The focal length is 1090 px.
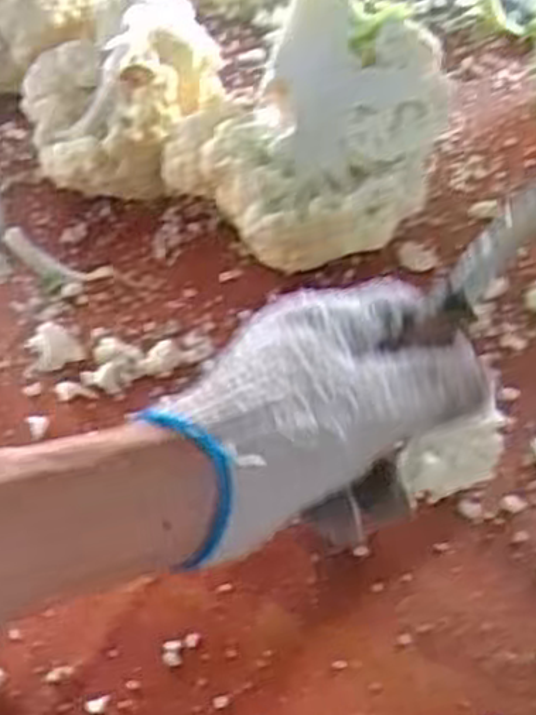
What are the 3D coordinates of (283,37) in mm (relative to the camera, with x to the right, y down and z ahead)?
(7, -152, 531)

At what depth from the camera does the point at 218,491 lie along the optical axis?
0.329 metres

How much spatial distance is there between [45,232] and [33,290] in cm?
4.9

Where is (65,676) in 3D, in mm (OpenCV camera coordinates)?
(-70, 111, 368)

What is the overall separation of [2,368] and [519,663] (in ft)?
0.812

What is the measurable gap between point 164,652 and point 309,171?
0.239 meters

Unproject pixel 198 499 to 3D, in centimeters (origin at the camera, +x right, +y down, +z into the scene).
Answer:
(-2.1, 4.3, 32.8)

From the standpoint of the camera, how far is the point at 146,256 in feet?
1.782

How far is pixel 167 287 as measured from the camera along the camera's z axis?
526 millimetres

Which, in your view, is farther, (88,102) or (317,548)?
(88,102)

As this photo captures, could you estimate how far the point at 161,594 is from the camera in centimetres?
40.0

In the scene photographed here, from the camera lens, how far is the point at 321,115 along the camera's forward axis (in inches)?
20.75

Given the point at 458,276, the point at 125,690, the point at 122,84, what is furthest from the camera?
the point at 122,84

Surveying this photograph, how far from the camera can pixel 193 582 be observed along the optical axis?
1.324ft

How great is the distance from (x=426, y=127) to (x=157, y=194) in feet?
0.453

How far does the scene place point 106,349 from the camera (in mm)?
485

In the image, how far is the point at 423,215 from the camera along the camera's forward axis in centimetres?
58.4

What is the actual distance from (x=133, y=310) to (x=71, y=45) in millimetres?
152

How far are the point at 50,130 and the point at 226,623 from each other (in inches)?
11.59

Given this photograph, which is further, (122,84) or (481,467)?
(122,84)

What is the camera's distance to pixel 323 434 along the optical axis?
0.343 metres

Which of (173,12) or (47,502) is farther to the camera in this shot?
(173,12)

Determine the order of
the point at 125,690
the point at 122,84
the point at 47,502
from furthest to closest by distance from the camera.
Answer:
the point at 122,84 → the point at 125,690 → the point at 47,502
